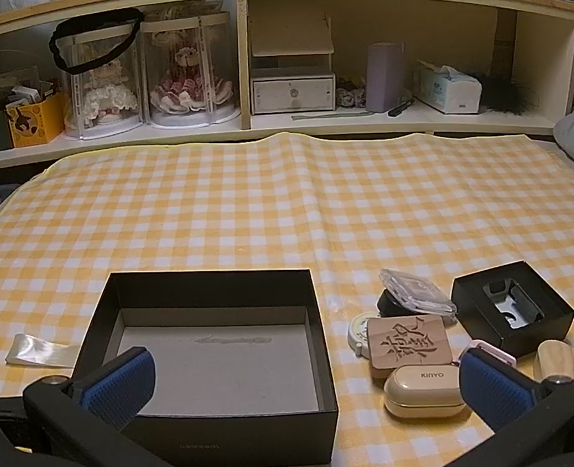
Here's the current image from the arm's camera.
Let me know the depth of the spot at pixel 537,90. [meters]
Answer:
0.97
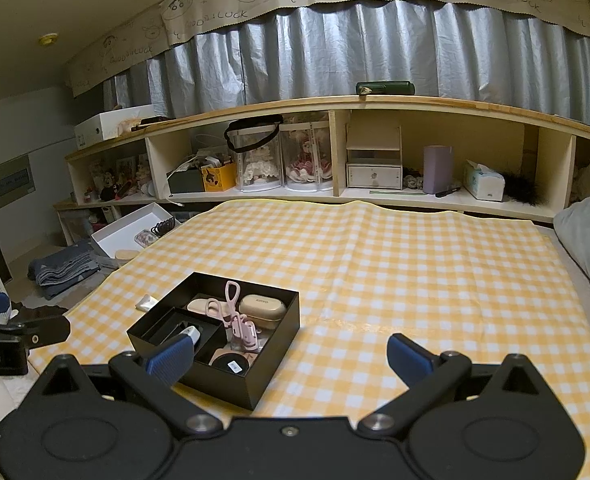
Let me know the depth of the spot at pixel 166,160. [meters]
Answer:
1.11
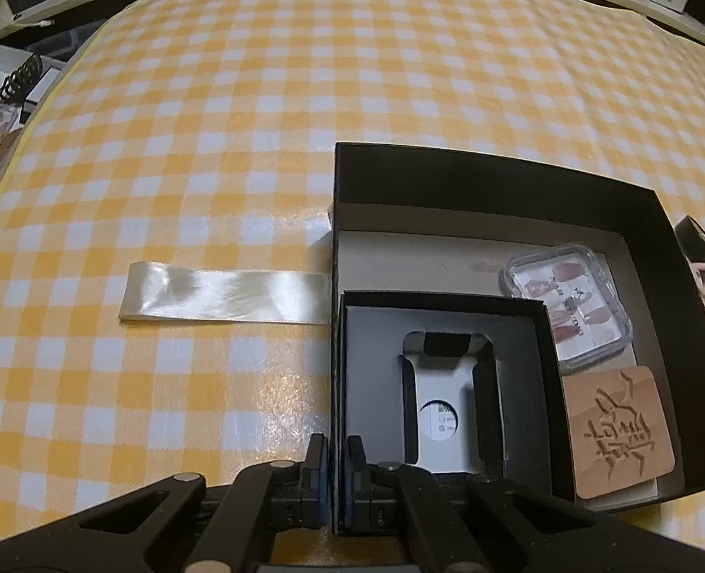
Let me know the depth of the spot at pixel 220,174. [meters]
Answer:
0.28
